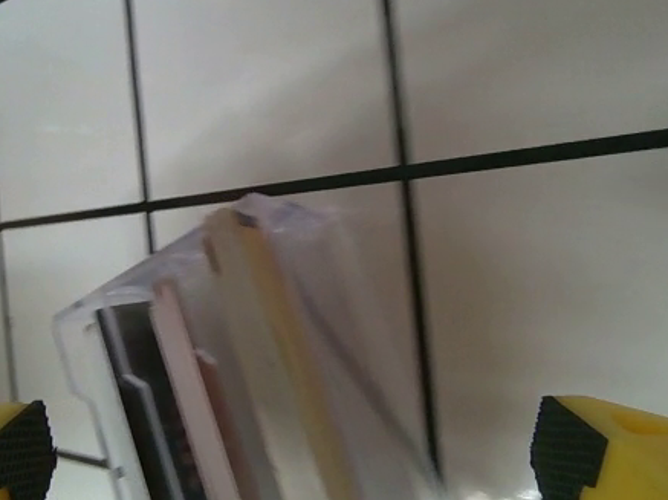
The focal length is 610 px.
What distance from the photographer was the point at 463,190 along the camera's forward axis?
156 millimetres

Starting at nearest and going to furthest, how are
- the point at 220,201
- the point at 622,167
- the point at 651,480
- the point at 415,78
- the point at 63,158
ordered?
the point at 651,480 → the point at 622,167 → the point at 415,78 → the point at 220,201 → the point at 63,158

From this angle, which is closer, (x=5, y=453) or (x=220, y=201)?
(x=5, y=453)

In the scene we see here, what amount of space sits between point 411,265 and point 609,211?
4.9cm

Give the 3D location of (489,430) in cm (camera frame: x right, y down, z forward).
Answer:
(3.9, 4.5, 16.0)

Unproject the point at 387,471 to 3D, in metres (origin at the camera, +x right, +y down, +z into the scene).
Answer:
(0.015, 0.062, 0.176)

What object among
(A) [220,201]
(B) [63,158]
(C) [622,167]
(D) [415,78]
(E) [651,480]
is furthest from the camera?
(B) [63,158]

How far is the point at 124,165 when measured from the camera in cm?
21.6

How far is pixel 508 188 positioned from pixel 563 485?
3.07 inches

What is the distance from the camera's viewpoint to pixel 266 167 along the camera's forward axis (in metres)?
0.185

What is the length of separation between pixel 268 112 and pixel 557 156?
3.31 inches

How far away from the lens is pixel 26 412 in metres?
0.085

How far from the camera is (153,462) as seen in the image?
0.492 ft

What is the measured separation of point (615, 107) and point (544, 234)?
1.27 inches

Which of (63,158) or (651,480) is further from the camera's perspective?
(63,158)

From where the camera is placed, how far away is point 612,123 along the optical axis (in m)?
0.138

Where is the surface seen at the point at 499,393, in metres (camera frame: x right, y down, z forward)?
(0.041, 0.036, 0.158)

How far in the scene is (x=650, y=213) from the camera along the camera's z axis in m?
0.137

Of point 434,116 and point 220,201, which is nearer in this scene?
point 434,116

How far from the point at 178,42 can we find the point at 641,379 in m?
0.166

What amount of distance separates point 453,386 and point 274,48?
0.109 metres

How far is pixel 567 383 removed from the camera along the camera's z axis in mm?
149

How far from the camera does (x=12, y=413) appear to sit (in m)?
0.082
